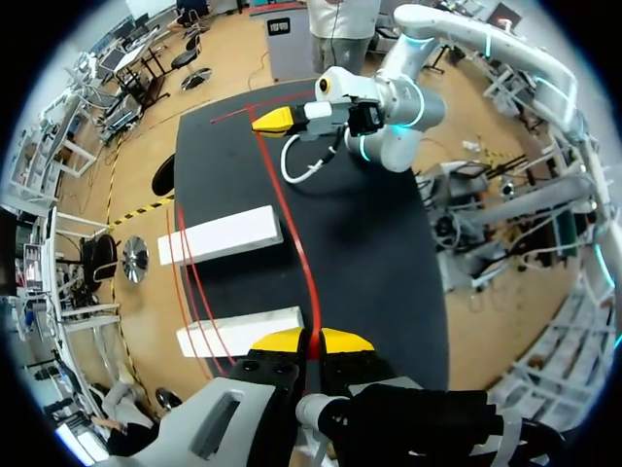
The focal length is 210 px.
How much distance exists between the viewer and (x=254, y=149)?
20.27 inches

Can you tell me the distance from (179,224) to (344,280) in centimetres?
46.8

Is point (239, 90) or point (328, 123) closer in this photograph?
point (328, 123)

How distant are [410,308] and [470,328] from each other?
1.382 m

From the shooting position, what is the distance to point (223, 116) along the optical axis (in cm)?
52.7

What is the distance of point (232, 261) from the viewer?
479 millimetres

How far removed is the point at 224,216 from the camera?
49.1cm

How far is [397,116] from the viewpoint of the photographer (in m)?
0.286

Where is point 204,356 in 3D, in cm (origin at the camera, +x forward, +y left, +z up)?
(34.1, 23.6, -24.7)

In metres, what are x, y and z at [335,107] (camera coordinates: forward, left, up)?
(0.230, -0.026, 0.175)

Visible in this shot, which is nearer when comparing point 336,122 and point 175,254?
point 336,122

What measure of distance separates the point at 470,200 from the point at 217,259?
1.504 meters

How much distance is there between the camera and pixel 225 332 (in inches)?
13.91

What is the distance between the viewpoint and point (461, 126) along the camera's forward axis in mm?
1471

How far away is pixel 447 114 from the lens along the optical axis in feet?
4.871

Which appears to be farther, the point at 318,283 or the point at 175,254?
the point at 318,283

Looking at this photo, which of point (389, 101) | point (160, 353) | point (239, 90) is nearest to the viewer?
point (389, 101)

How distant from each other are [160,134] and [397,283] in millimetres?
2184

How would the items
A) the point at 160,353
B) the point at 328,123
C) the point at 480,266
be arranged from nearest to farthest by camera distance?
the point at 328,123, the point at 480,266, the point at 160,353

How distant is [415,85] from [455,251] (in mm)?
1166

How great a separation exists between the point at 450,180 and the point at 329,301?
1.053 metres

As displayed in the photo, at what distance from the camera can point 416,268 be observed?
0.495 m

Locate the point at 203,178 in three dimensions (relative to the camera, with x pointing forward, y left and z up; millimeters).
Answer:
(501, 315, 175)
